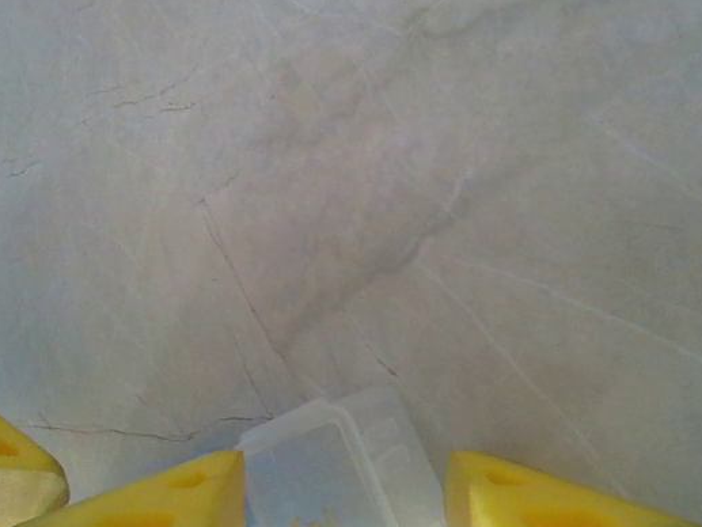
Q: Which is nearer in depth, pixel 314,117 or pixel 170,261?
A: Pixel 314,117.
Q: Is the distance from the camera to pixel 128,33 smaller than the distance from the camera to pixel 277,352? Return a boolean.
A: False
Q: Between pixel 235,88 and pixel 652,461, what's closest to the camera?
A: Pixel 652,461.
